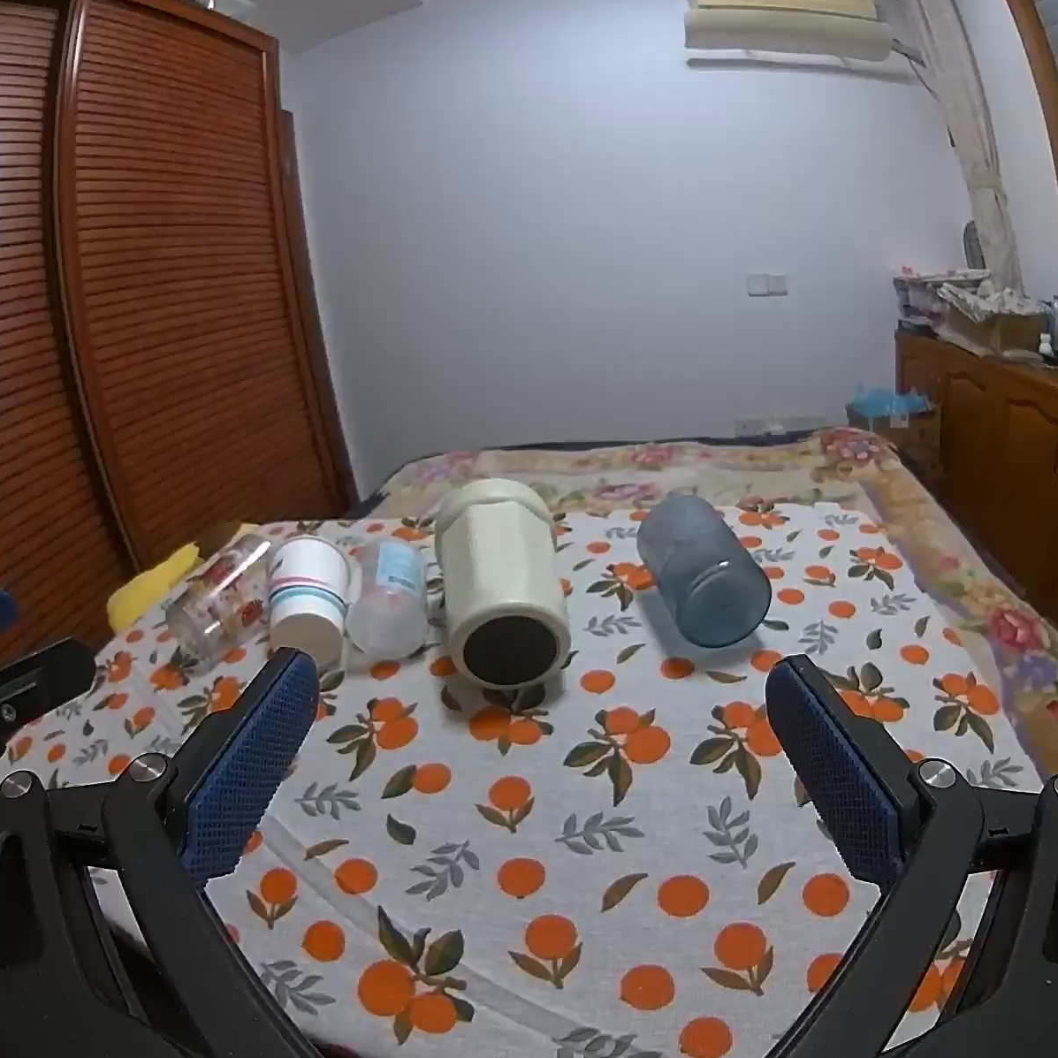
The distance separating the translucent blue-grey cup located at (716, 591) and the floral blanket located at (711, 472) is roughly 107.1 cm.
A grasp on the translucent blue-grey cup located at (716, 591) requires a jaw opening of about 6.0 cm.
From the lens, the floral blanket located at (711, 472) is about 132.0 cm away.
